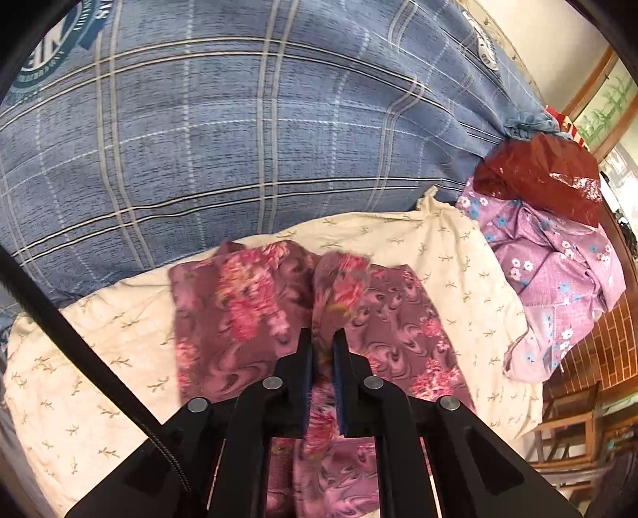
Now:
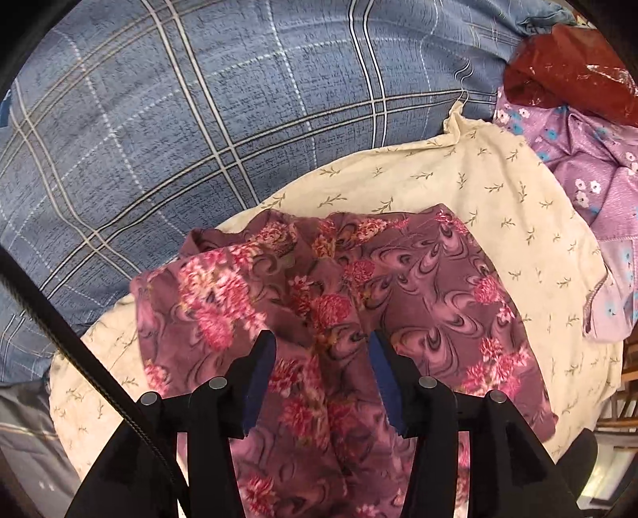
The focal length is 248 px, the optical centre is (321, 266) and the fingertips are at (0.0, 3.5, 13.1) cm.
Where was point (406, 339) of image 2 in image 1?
[377, 350]
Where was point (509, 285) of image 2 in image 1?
[446, 328]
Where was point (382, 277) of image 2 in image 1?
[365, 307]
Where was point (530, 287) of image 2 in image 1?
[462, 332]
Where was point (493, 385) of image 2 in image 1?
[434, 390]
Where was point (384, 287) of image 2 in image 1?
[366, 313]
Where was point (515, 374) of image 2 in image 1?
[449, 385]
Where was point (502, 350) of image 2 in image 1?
[440, 368]
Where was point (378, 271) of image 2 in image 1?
[362, 302]
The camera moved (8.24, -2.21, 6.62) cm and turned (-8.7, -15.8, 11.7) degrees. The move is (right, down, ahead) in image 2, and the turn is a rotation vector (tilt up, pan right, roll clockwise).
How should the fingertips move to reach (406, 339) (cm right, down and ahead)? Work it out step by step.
Match in image 1: (377, 350)
Lens distortion: small
Without the rotation = (377, 350) rotated by (8.7, 15.8, -11.7) degrees = (466, 296)
Shift in x = 466 - 406 = 60 px
Pixels from centre = 466 - 321 = 145 px
Depth = (focal length · move right - pixels from centre · move ahead) / shift = (248 · 8.24 - 145 · 6.62) / 60 = (2043.52 - 959.9) / 60 = 1083.62 / 60 = 18.1 cm
Right of the camera ≈ 6.6 cm
Down from the camera ≈ 5.7 cm
From the fingertips = (right, down, depth) - fingertips = (6.6, 5.7, 18.1) - (0.0, 3.5, 13.1) = (6.6, 2.2, 5.0) cm
Between the fingers? no
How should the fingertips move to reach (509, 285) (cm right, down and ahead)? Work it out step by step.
Match in image 1: (446, 328)
Lens distortion: too large to triangulate
Depth ≈ 19.2 cm
Right of the camera ≈ 18.5 cm
Down from the camera ≈ 2.0 cm
From the fingertips = (right, down, depth) - fingertips = (18.5, 2.0, 19.2) - (0.0, 3.5, 13.1) = (18.5, -1.5, 6.1) cm
Between the fingers? no
